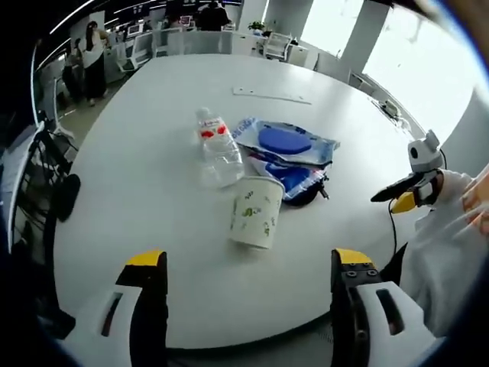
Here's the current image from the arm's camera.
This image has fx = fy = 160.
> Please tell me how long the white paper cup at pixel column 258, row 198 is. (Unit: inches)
3.3 inches
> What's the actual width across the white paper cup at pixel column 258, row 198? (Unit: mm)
56 millimeters
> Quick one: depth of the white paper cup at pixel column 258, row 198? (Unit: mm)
192 millimeters
